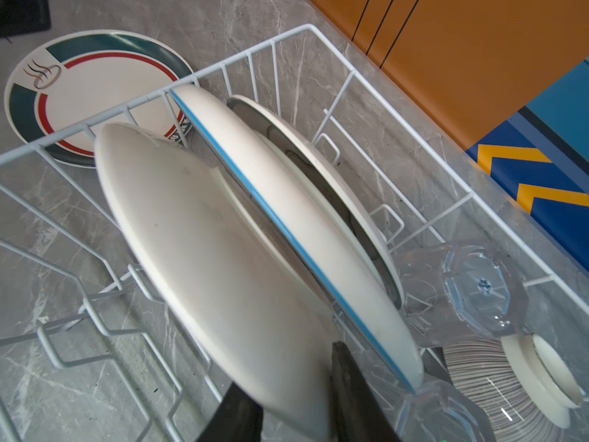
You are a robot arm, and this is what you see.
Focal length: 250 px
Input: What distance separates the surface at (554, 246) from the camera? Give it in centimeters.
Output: 35.7 centimeters.
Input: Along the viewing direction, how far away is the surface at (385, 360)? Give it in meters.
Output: 0.085 meters.
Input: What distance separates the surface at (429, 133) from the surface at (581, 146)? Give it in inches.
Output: 6.9 inches.
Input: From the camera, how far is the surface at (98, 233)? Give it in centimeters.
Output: 23.8 centimeters.
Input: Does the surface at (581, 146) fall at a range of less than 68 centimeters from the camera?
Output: Yes.
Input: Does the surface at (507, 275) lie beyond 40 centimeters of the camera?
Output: No.
